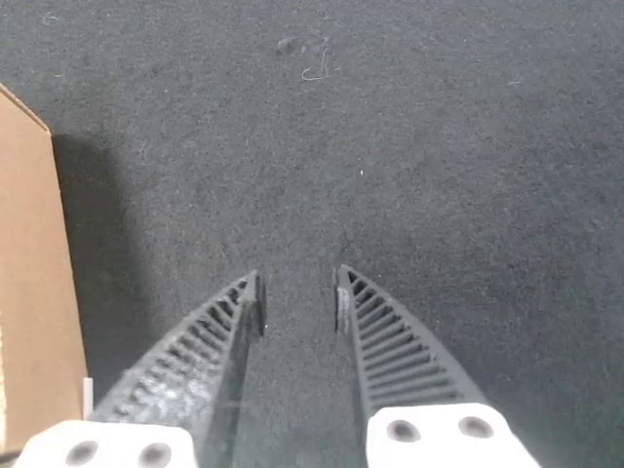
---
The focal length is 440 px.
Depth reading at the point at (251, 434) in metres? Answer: Around 0.185 m
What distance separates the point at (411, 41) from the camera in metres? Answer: Around 0.235 m
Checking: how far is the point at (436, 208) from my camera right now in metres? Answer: Around 0.208 m
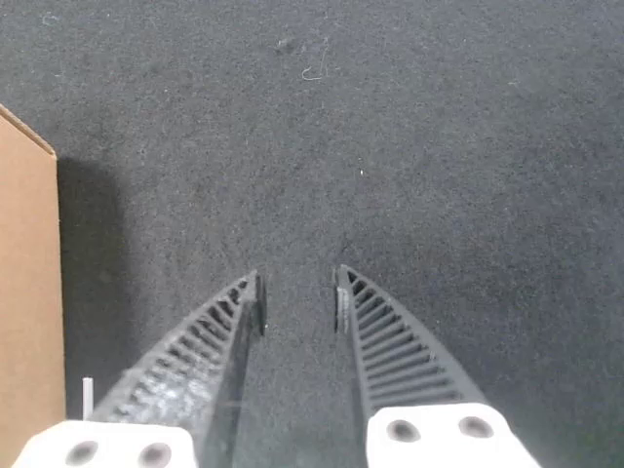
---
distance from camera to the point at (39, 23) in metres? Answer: Around 0.258 m
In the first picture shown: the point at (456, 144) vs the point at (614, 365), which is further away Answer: The point at (456, 144)
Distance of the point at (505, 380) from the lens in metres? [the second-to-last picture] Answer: Around 0.185 m
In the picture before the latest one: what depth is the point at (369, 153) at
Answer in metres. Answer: Around 0.218 m
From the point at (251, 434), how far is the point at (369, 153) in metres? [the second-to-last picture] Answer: Around 0.138 m
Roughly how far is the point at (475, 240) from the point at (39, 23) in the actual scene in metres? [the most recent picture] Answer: Around 0.271 m
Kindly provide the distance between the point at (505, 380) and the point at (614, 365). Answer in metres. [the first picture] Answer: Around 0.046 m
